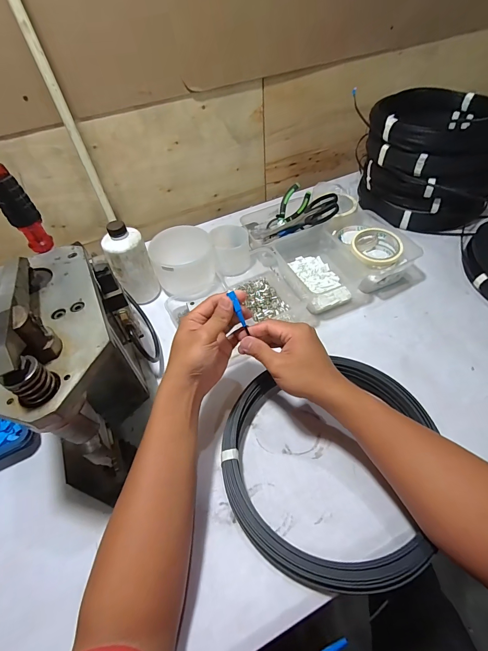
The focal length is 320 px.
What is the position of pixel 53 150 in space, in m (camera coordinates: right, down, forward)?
(-0.406, -0.374, 0.683)

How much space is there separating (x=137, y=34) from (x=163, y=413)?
70.6 centimetres

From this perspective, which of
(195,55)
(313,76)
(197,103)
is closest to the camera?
(195,55)

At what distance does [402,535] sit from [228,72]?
3.016 ft

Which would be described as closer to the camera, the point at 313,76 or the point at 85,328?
the point at 85,328

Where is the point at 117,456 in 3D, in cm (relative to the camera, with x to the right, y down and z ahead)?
(-16.3, 16.8, 41.1)

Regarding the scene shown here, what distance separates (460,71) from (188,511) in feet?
5.13

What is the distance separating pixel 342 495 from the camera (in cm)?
40.1

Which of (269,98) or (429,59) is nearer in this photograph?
(269,98)

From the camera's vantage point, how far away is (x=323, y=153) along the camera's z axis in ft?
3.23

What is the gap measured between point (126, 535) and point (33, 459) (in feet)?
0.81

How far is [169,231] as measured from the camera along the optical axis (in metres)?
0.62

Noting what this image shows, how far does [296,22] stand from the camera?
70.9 centimetres

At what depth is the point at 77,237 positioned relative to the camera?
32.59 inches

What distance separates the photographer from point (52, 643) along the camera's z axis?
0.33 m

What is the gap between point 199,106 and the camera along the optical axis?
29.52 inches

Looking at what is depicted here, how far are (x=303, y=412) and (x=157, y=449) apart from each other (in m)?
0.23

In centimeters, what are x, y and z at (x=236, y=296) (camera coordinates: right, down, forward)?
(-0.9, -3.5, 38.9)

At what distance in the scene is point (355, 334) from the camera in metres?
0.56

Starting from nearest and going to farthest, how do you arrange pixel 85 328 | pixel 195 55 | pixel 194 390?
pixel 85 328 < pixel 194 390 < pixel 195 55

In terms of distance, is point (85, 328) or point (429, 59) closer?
point (85, 328)

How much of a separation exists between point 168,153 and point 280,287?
1.489 ft

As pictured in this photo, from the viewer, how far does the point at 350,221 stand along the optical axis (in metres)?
0.75
